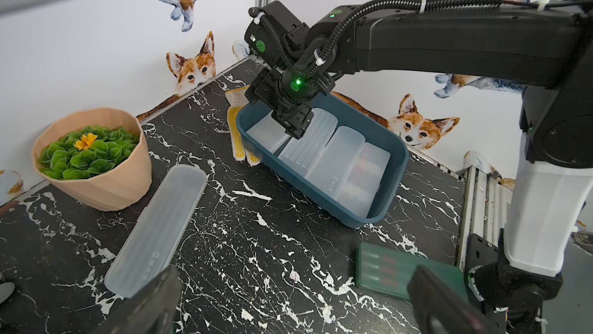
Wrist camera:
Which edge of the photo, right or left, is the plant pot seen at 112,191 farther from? right
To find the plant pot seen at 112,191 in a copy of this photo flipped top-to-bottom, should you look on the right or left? left
